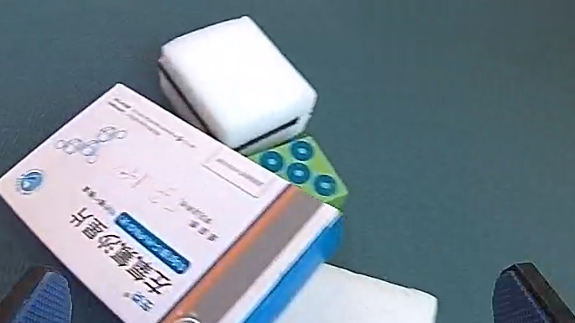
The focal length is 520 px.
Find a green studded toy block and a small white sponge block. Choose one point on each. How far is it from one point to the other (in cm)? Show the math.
Green studded toy block: pixel (297, 159), depth ≈ 19.9 cm
Small white sponge block: pixel (227, 80), depth ≈ 20.0 cm
Gap across the image ≈ 4.1 cm
Depth gap = 20.0 − 19.9 = 0.1 cm
Distance = √(gap across the image² + depth gap²) = √(4.1² + 0.1²) = 4.1 cm
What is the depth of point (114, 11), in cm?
25.2
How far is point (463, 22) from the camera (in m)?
0.311
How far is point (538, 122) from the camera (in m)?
0.269
